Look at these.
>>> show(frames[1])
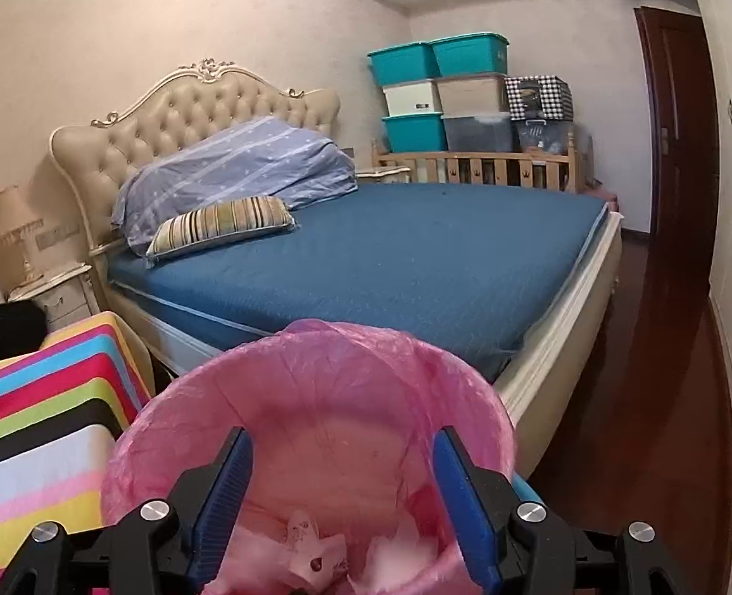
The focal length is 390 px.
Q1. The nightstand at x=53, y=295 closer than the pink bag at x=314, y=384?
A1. No

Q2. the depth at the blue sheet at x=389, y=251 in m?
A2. In camera coordinates, the blue sheet at x=389, y=251 has a depth of 0.996 m.

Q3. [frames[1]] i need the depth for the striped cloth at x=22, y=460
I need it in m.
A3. The camera's distance to the striped cloth at x=22, y=460 comes out to 0.202 m.

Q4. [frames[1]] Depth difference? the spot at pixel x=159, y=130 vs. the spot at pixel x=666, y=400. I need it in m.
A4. The depth of the spot at pixel x=159, y=130 exceeds that of the spot at pixel x=666, y=400 by 0.708 m.

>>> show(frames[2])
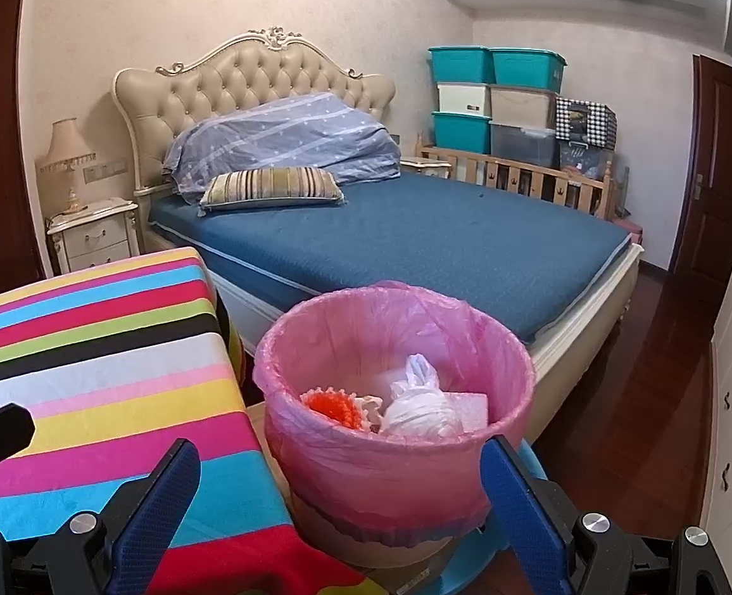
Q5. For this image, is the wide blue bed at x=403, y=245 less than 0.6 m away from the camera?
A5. No

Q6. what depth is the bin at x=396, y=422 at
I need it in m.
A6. The range from the camera to the bin at x=396, y=422 is 0.291 m.

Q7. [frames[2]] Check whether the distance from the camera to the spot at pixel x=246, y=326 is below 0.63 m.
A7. No

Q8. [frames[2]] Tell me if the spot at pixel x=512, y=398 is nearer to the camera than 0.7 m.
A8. Yes

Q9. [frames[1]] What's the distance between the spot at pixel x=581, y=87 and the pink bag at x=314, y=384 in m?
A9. The 3D distance between the spot at pixel x=581, y=87 and the pink bag at x=314, y=384 comes to 3.633 m.

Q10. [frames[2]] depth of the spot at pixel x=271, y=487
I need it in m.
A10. The distance between the lens and the spot at pixel x=271, y=487 is 0.217 m.

